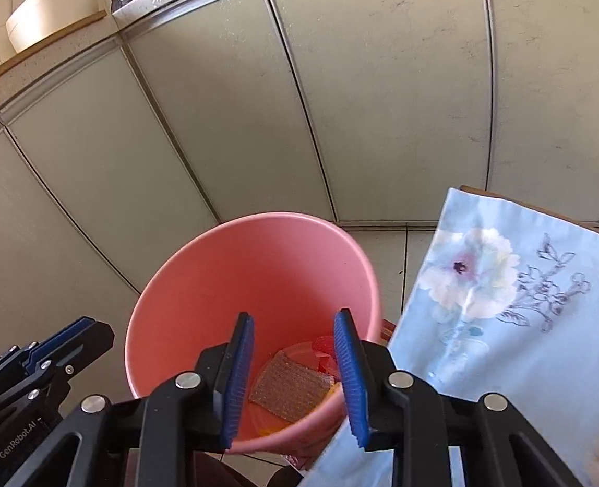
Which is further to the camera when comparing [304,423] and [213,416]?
[304,423]

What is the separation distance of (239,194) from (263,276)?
22.92 inches

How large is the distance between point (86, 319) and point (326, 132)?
24.35 inches

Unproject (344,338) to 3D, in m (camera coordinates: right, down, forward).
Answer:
(0.015, 0.032, 0.105)

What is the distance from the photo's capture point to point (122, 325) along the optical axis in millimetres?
640

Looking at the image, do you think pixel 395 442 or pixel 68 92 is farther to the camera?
pixel 68 92

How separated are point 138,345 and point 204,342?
3.72 inches

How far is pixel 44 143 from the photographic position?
17.28 inches

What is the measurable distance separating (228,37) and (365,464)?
69.7cm

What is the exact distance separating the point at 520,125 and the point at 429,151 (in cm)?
22.0

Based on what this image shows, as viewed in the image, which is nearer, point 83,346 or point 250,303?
point 83,346

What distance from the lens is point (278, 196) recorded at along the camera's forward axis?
0.863 m

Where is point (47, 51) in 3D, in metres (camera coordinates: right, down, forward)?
(-0.479, -0.363, 0.384)

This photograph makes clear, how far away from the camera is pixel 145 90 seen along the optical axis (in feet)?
2.189

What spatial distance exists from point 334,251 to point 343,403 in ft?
0.462

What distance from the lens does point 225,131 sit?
73.6 cm

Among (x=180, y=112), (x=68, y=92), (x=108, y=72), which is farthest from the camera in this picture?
(x=180, y=112)

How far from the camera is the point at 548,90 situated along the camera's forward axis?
438 mm

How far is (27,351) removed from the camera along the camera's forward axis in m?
0.141

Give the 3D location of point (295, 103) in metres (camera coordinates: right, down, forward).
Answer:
(-0.007, -0.298, 0.637)

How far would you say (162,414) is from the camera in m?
0.063

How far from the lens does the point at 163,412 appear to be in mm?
64

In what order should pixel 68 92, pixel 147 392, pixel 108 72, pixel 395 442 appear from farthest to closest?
pixel 108 72 > pixel 68 92 > pixel 147 392 > pixel 395 442
